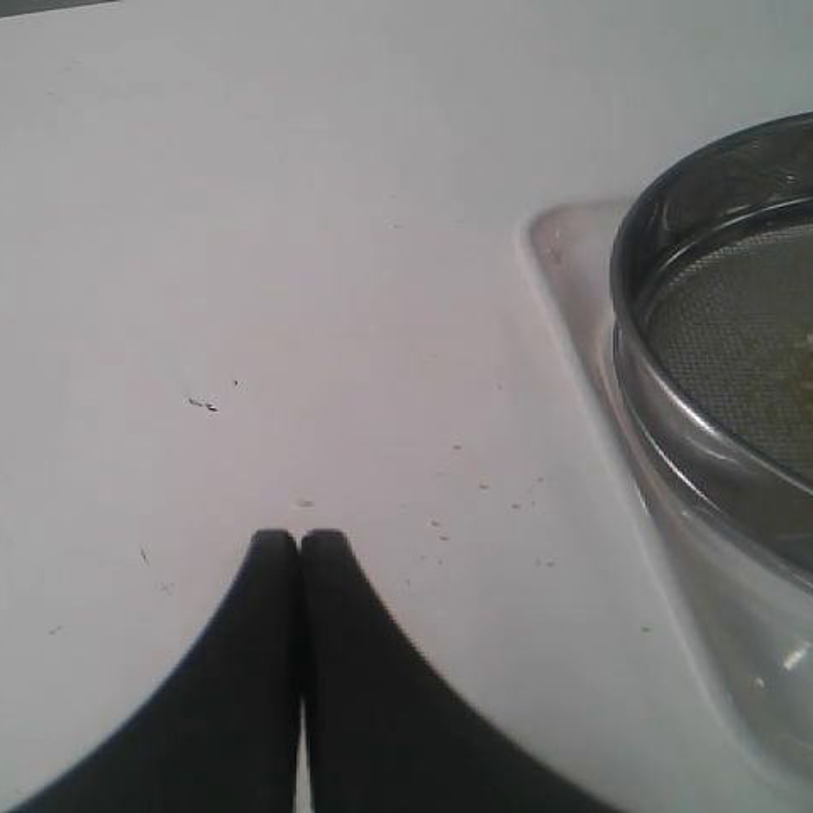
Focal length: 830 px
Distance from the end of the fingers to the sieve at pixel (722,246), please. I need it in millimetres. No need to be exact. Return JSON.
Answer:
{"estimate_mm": 287}
